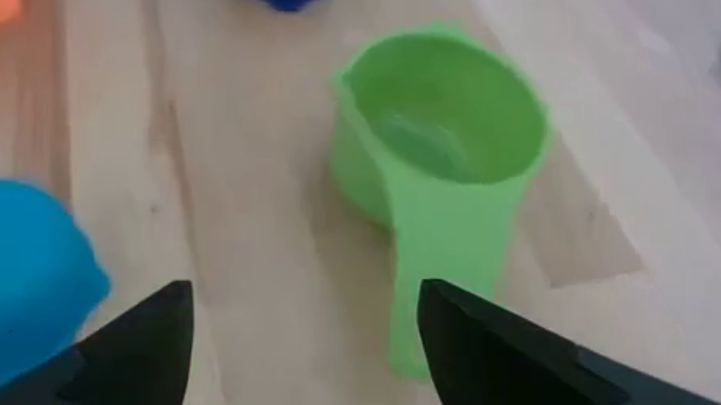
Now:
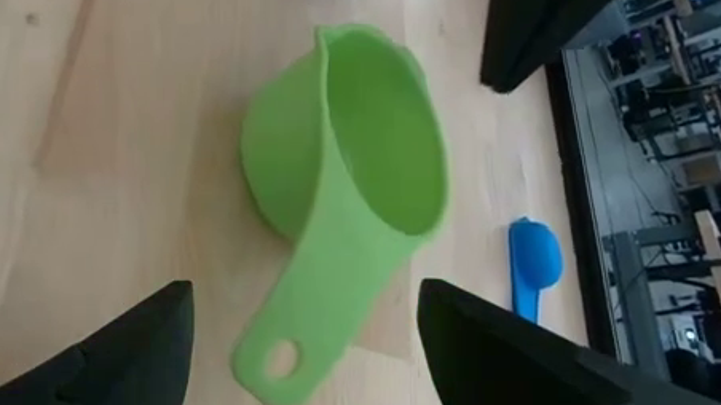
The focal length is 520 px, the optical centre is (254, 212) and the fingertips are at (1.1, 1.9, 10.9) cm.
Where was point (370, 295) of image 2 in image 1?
[498, 249]
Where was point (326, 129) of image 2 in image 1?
[377, 153]
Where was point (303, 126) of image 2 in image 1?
[363, 155]
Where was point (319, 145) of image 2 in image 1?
[377, 167]
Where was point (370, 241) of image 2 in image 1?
[467, 205]
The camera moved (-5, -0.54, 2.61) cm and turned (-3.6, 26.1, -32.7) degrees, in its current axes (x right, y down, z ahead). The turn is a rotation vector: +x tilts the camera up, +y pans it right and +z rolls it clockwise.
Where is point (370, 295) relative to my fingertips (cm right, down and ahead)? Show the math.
Same point in image 1: (498, 249)
Lens distortion: small
With the camera's turn undone = (498, 249) rotated by (3.6, -26.1, 32.7) degrees = (213, 267)
Disparity in x = 213 − 370 = -157 px
Pixels from centre = 213 − 254 = -41 px
Depth = (focal length × move right − pixels from centre × move ahead) / disparity = (520 × (-5) − (-41) × 2.61) / (-157) = (-2600 − (-107.01)) / (-157) = -2492.99 / (-157) = 15.9 cm
Right of the camera = (x − centre x) × depth / focal length = (370 − 254) × 15.9 / 520 = 3.5 cm
Down from the camera = (y − centre y) × depth / focal length = (295 − 212) × 15.9 / 520 = 2.5 cm
Offset = (right, down, depth) − fingertips = (3.5, 2.5, 15.9) − (1.1, 1.9, 10.9) = (2.4, 0.6, 5.0) cm
If I closed now, would that point be between the fingertips? no
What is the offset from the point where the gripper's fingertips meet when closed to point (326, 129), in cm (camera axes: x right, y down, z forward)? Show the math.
Same point in image 1: (377, 153)
Lens distortion: small
With the camera's turn undone = (377, 153) rotated by (3.6, -26.1, 32.7) degrees = (171, 131)
Disparity in x = 171 − 326 = -155 px
Pixels from centre = 171 − 254 = -83 px
Depth = (focal length × move right − pixels from centre × move ahead) / disparity = (520 × (-5) − (-83) × 2.61) / (-155) = (-2600 − (-216.63)) / (-155) = -2383.37 / (-155) = 15.4 cm
Right of the camera = (x − centre x) × depth / focal length = (326 − 254) × 15.4 / 520 = 2.1 cm
Down from the camera = (y − centre y) × depth / focal length = (129 − 212) × 15.4 / 520 = -2.5 cm
Offset = (right, down, depth) − fingertips = (2.1, -2.5, 15.4) − (1.1, 1.9, 10.9) = (1.0, -4.4, 4.5) cm
If I closed now, would that point be between the fingertips? no
